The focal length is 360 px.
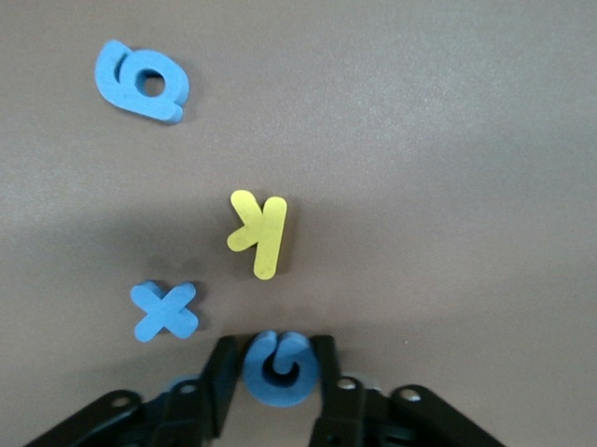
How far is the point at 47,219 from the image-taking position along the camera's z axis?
0.486 feet

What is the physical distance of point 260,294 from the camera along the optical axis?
0.152 metres

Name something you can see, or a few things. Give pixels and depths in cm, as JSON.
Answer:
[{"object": "round blue letter", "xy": [277, 368], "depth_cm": 14.9}]

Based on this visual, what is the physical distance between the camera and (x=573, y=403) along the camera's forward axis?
15.9 cm

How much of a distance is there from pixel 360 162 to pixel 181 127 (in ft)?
0.239

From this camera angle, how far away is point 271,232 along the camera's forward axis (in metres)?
0.141

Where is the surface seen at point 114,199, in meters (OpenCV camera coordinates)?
(-0.076, -0.010, 0.147)

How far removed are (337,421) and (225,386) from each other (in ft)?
0.190

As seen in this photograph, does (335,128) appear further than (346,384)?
Yes

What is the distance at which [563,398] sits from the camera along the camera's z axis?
6.25 inches

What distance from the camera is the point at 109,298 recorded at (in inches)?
6.01

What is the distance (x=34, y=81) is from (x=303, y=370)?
0.158 metres

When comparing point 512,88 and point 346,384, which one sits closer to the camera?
point 346,384

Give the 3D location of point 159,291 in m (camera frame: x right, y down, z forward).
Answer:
(-0.059, 0.028, 0.150)

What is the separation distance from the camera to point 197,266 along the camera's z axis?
0.151 m

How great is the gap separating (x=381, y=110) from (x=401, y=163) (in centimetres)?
2.2

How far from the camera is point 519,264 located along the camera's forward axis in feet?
0.493
